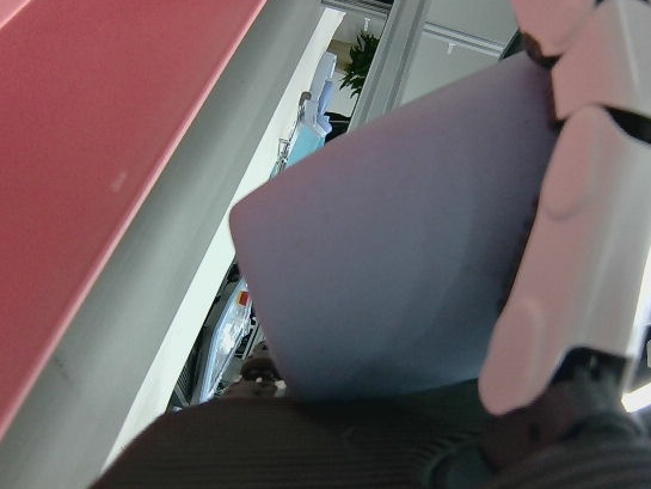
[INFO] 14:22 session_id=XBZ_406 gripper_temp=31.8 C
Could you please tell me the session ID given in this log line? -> XBZ_406
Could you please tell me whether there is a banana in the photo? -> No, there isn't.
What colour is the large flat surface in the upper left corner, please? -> Red.
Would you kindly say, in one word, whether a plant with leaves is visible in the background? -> Yes
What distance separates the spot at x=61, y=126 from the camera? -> Close to 249 mm.
